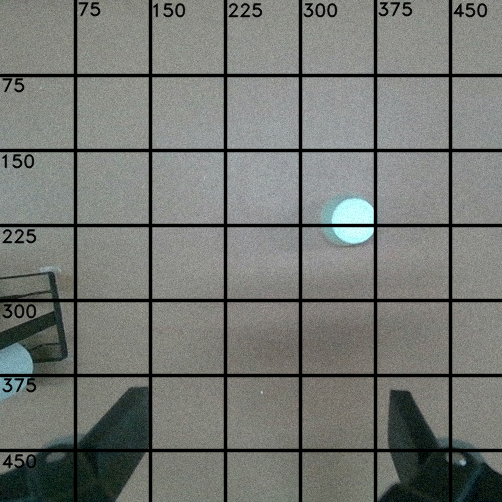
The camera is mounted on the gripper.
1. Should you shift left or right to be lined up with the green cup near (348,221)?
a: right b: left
a
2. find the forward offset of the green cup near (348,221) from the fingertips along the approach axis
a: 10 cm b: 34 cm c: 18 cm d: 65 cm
b
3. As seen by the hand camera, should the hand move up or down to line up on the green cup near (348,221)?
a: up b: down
a
